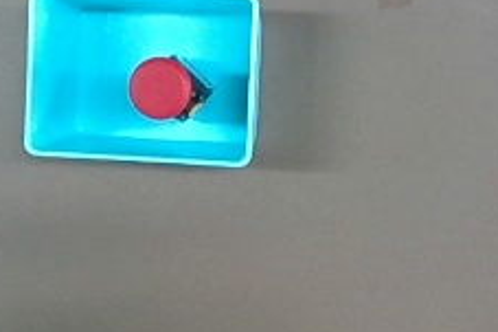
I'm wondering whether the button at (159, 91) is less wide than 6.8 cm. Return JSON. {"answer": true}
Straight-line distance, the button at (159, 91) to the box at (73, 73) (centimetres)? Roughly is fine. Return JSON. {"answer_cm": 10}
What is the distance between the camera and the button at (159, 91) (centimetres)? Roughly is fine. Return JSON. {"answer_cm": 51}
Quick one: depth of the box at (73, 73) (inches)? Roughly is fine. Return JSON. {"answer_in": 23}
